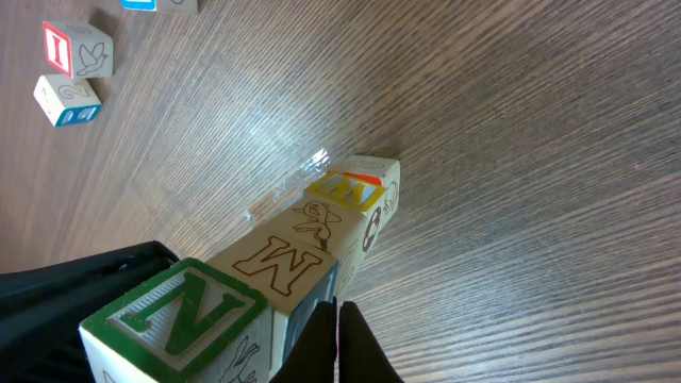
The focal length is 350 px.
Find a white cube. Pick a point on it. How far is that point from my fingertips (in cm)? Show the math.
Where the fingertips would meet: pixel (336, 317), depth ≈ 9.5 cm
White cube: pixel (65, 96), depth ≈ 27.0 cm
Ahead = object depth - fingertip depth = 27.0 - 9.5 = 17.5 cm
Right of the fingertips ≈ -21.4 cm
Down from the fingertips ≈ -10.9 cm
Straight-line distance = sqrt(ahead^2 + right^2 + down^2) = sqrt(17.5^2 + (-21.4)^2 + (-10.9)^2) = 29.7 cm
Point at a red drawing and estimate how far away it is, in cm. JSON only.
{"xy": [320, 216], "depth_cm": 13.1}
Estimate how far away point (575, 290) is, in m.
0.168
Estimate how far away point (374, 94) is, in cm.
17.9
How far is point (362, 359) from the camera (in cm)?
6.2
